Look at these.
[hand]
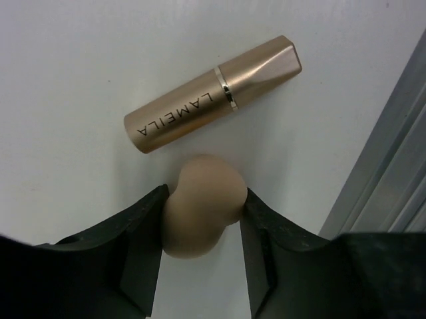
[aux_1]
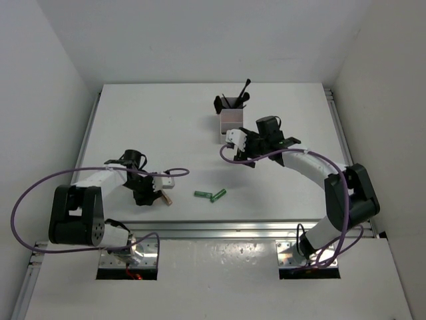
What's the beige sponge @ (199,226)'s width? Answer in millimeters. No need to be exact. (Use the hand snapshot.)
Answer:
34 mm
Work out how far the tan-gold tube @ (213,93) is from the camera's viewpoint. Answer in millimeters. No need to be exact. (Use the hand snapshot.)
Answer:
111 mm
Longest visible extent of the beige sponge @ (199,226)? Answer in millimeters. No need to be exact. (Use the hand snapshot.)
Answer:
52 mm
